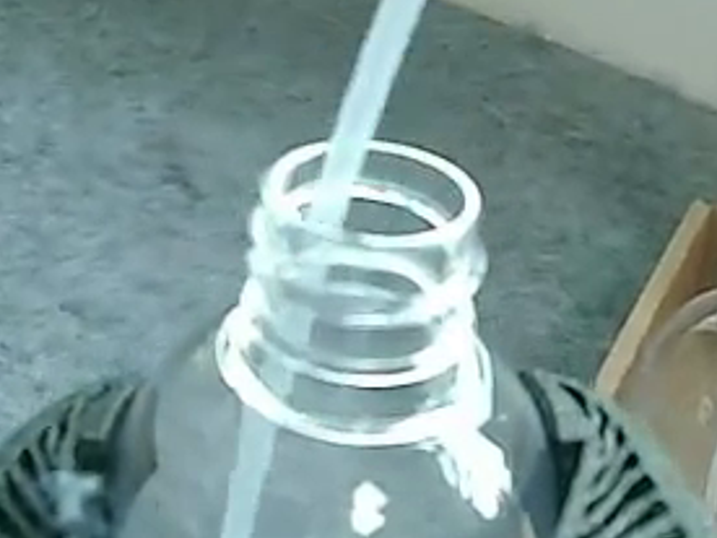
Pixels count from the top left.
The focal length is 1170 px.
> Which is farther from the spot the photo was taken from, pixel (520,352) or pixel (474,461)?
Pixel (520,352).
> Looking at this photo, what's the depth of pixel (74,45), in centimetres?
46.7 centimetres.
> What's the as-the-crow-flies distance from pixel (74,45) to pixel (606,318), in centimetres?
24.1 centimetres.
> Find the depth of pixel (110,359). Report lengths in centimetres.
33.1 centimetres.
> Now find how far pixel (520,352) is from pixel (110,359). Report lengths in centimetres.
11.9 centimetres.
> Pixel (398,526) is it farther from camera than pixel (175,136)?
No.
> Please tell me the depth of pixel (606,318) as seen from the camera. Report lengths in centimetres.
36.7 centimetres.
